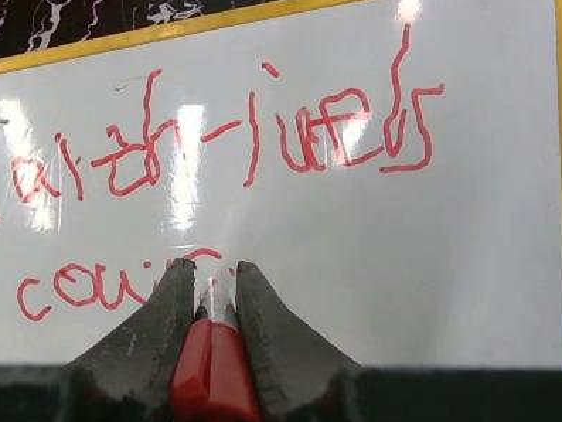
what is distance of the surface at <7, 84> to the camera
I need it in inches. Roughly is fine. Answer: around 8in
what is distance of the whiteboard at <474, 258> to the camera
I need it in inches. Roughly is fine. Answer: around 9in
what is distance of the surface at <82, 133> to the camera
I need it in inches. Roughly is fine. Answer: around 9in
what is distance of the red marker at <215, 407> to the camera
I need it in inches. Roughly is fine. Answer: around 3in
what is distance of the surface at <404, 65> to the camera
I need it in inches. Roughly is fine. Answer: around 9in
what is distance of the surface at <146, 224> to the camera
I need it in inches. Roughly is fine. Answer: around 9in
